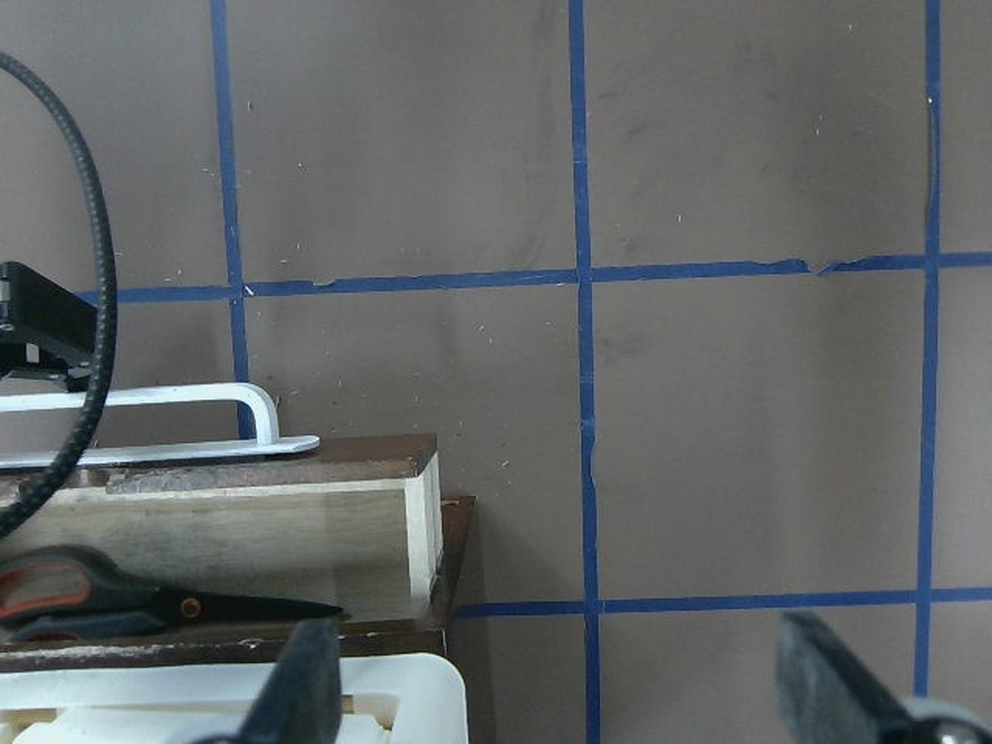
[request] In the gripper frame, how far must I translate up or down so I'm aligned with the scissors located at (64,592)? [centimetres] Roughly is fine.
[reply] Down: 8 centimeters.
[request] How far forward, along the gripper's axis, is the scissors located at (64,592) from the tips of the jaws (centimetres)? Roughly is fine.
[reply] 22 centimeters.
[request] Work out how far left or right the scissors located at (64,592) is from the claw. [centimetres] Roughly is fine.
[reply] Left: 25 centimeters.
